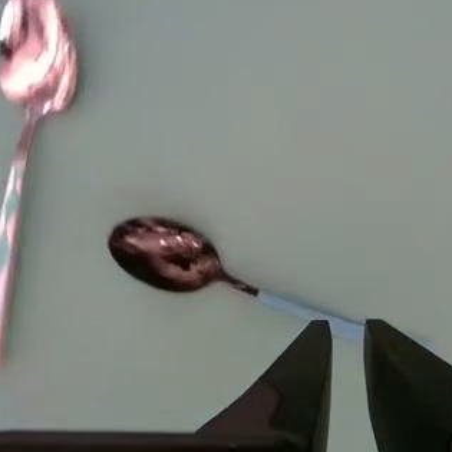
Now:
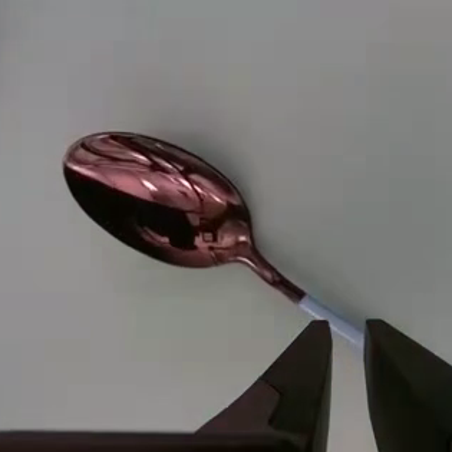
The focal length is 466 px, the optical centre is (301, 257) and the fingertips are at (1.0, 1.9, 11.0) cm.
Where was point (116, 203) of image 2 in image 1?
[138, 256]
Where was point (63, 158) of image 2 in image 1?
[107, 241]
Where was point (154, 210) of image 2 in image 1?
[164, 258]
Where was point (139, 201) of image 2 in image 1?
[151, 252]
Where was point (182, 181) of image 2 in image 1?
[177, 237]
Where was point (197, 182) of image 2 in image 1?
[185, 236]
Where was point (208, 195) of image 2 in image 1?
[191, 242]
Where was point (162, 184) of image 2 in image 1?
[163, 238]
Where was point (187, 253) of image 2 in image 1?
[184, 281]
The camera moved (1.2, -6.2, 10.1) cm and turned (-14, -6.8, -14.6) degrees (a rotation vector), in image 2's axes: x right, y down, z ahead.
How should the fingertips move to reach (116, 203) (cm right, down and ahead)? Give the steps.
In image 1: (138, 256)
Lens distortion: small
Corrected for the turn = (138, 256) rotated by (14, 6.8, 14.6) degrees = (212, 108)
Disparity in x = 212 - 116 = 96 px
Pixels from centre = 212 - 301 = -89 px
Depth = (focal length * move right - pixels from centre * move ahead) / disparity = (466 * 1.2 - (-89) * 10.1) / 96 = (559.2 - (-898.9)) / 96 = 1458.1 / 96 = 15.2 cm
Right of the camera = (x - centre x) * depth / focal length = (116 - 301) * 15.2 / 466 = -6.0 cm
Down from the camera = (y - centre y) * depth / focal length = (203 - 257) * 15.2 / 466 = -1.8 cm
Offset = (right, down, depth) - fingertips = (-6.0, -1.8, 15.2) - (1.0, 1.9, 11.0) = (-7.0, -3.7, 4.2) cm
Between the fingers? no
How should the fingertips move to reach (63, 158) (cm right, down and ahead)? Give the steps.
In image 1: (107, 241)
Lens distortion: small
Corrected for the turn = (107, 241) rotated by (14, 6.8, 14.6) degrees = (186, 85)
Disparity in x = 186 - 63 = 123 px
Pixels from centre = 186 - 301 = -115 px
Depth = (focal length * move right - pixels from centre * move ahead) / disparity = (466 * 1.2 - (-115) * 10.1) / 123 = (559.2 - (-1161.5)) / 123 = 1720.7 / 123 = 14.0 cm
Right of the camera = (x - centre x) * depth / focal length = (63 - 301) * 14.0 / 466 = -7.2 cm
Down from the camera = (y - centre y) * depth / focal length = (158 - 257) * 14.0 / 466 = -3.0 cm
Offset = (right, down, depth) - fingertips = (-7.2, -3.0, 14.0) - (1.0, 1.9, 11.0) = (-8.2, -4.9, 3.0) cm
Between the fingers? no
